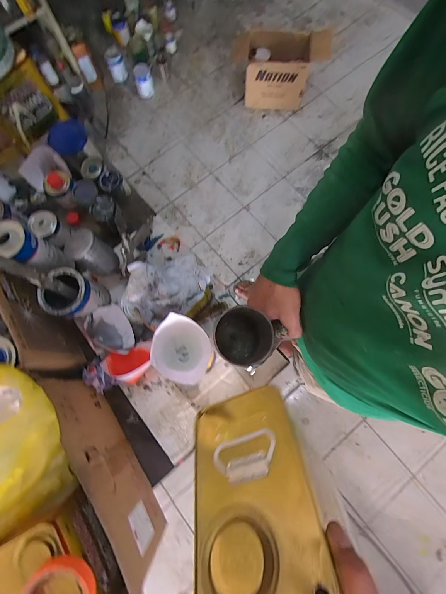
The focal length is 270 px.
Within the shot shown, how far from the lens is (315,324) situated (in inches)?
14.43

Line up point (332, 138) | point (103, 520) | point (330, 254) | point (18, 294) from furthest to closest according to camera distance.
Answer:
point (332, 138) > point (18, 294) > point (103, 520) > point (330, 254)

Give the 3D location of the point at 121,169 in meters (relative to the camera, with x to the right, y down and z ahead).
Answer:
(-0.661, -0.836, 1.751)

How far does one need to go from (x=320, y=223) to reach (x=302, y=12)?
7.471 ft

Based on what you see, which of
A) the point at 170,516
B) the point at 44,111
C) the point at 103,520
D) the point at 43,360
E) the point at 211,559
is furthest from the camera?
the point at 170,516

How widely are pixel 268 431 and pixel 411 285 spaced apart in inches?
7.11

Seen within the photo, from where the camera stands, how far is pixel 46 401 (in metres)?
0.438

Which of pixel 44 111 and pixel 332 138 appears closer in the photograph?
pixel 44 111

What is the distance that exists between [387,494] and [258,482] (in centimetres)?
141.2

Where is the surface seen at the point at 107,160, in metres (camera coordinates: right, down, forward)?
(-0.319, -0.377, 0.737)

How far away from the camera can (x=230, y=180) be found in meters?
1.541

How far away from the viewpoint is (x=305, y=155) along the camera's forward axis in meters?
1.594

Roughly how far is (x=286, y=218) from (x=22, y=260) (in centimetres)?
131.0

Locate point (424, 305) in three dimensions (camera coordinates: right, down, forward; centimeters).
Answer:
(15.7, 0.7, 20.9)

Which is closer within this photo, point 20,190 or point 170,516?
point 20,190

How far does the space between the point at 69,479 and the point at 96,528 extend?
96mm

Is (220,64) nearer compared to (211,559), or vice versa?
(211,559)

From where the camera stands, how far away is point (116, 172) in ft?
2.368

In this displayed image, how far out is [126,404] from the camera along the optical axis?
0.642m

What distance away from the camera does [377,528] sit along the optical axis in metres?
1.183

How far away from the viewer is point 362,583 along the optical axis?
174mm

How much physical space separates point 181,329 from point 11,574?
1.307 ft

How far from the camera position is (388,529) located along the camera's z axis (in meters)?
1.177
